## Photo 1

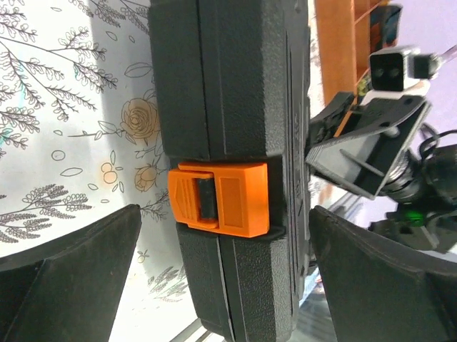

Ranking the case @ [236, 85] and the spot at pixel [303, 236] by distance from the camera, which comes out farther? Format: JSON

{"answer": "spot at pixel [303, 236]"}

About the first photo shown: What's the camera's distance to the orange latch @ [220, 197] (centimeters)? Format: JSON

{"answer_cm": 13.7}

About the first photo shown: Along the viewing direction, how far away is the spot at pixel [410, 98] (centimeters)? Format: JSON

{"answer_cm": 24.6}

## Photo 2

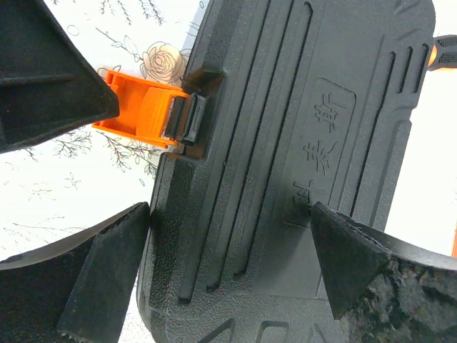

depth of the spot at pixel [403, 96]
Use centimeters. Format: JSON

{"answer_cm": 16.5}

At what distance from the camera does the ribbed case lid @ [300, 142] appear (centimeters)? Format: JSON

{"answer_cm": 14.3}

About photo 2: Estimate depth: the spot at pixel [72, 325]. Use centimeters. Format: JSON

{"answer_cm": 7.8}

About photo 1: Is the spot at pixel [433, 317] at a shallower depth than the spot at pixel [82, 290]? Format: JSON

{"answer": true}

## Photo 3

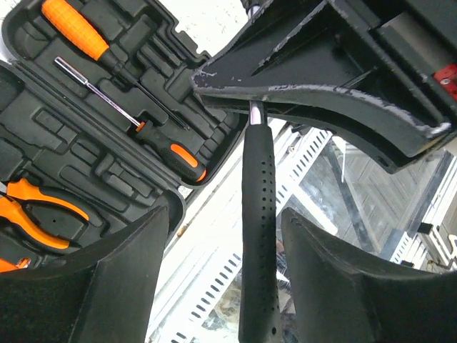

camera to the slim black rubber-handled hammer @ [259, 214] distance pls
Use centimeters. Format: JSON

{"answer_cm": 13.0}

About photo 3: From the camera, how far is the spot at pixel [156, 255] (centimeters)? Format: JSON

{"answer_cm": 12.4}

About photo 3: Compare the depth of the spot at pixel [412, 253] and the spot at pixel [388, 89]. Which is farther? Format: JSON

{"answer": "spot at pixel [412, 253]"}

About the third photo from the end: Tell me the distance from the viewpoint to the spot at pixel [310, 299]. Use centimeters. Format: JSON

{"answer_cm": 50.7}

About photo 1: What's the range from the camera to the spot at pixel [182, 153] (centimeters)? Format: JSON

{"answer_cm": 14.2}

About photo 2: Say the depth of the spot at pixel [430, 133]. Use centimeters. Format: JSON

{"answer_cm": 27.3}

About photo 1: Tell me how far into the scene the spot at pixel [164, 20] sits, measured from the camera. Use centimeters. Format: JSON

{"answer_cm": 12.8}

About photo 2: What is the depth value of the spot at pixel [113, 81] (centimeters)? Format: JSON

{"answer_cm": 16.6}

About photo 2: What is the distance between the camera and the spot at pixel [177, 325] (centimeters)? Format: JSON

{"answer_cm": 12.4}

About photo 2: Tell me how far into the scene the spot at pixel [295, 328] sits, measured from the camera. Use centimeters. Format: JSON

{"answer_cm": 15.0}

